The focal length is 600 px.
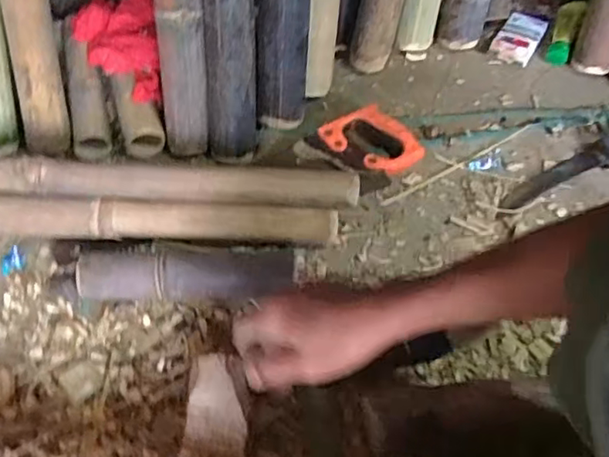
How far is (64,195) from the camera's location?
2.346 feet

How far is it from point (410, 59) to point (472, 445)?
60.5 centimetres

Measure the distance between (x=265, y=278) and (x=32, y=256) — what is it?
0.312 meters

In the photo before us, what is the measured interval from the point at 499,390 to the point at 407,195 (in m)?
0.291

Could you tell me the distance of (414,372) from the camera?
2.245 feet

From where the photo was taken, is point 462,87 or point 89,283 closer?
point 89,283

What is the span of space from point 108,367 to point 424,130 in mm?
543

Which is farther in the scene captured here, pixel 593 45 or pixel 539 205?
pixel 593 45

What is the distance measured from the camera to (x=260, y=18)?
76.1 cm

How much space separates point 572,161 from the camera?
0.846 metres

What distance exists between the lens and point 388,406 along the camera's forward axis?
1.986ft

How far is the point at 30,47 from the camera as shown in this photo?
0.732m

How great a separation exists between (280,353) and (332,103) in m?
0.529

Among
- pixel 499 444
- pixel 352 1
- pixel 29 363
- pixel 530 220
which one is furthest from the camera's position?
pixel 352 1

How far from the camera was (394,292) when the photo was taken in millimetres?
486

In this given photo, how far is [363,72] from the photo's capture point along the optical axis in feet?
3.101

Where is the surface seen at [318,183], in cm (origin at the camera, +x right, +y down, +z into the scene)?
(1.4, -5.4, 72.7)

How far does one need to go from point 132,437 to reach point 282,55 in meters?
0.512

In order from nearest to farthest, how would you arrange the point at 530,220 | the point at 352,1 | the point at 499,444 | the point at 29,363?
the point at 499,444 < the point at 29,363 < the point at 530,220 < the point at 352,1

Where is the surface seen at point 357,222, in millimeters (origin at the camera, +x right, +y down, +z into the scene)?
(66, -7, 800)

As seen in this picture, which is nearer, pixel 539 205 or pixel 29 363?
pixel 29 363

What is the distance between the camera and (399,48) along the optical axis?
960 millimetres

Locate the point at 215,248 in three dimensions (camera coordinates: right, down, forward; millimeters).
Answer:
(-117, 27, 769)
